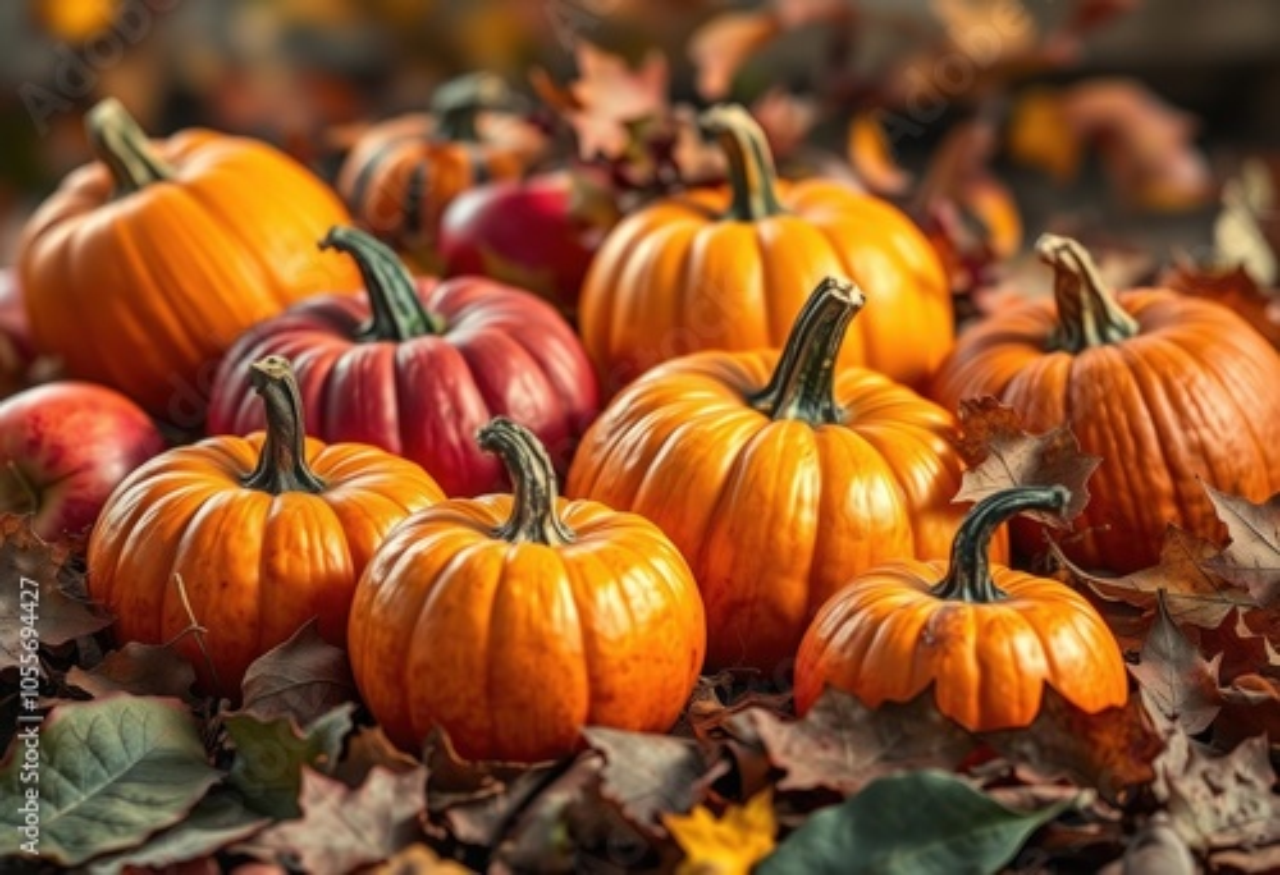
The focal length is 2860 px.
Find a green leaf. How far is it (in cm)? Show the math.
Location: (282, 756)
Edges: (234, 784), (354, 709)
Span in pixels = sqrt((354 - 234)^2 + (784 - 709)^2) = 142 px
Actual span ≈ 3.6 cm
Distance from the camera = focal length * actual span / span in pixels = 2860 * 3.6 / 142 = 72.5 cm
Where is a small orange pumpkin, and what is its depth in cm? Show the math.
Location: (761, 269)
Edges: (587, 275), (940, 269)
Span in pixels = sqrt((940 - 587)^2 + (275 - 269)^2) = 353 px
Actual span ≈ 11.3 cm
Distance from the camera = focal length * actual span / span in pixels = 2860 * 11.3 / 353 = 91.6 cm
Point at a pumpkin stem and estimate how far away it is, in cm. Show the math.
Location: (812, 356)
Edges: (787, 418), (843, 282)
Span in pixels = sqrt((843 - 787)^2 + (418 - 282)^2) = 147 px
Actual span ≈ 4.1 cm
Distance from the camera = focal length * actual span / span in pixels = 2860 * 4.1 / 147 = 79.8 cm
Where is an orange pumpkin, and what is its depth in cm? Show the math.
Location: (774, 474)
Edges: (569, 489), (958, 464)
Span in pixels = sqrt((958 - 569)^2 + (489 - 464)^2) = 390 px
Actual span ≈ 10.8 cm
Distance from the camera = focal length * actual span / span in pixels = 2860 * 10.8 / 390 = 79.2 cm
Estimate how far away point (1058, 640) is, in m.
0.718
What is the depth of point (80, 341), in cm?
94.5
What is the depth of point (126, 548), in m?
0.774
